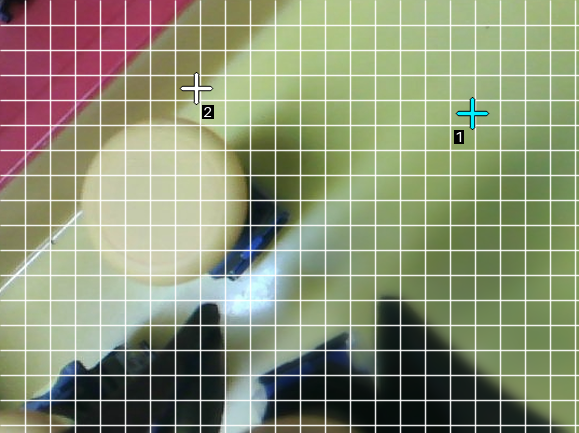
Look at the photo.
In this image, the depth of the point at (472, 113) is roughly 0.191 meters.
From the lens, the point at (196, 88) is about 0.201 meters away.
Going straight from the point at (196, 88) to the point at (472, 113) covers 0.103 meters.
